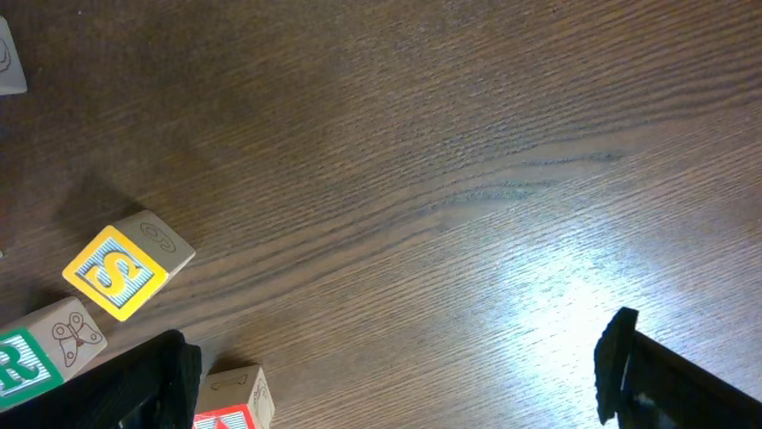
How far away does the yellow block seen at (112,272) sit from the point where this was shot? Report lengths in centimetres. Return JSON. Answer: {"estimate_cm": 15.4}
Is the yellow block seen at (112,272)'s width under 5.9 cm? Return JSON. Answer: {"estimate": true}
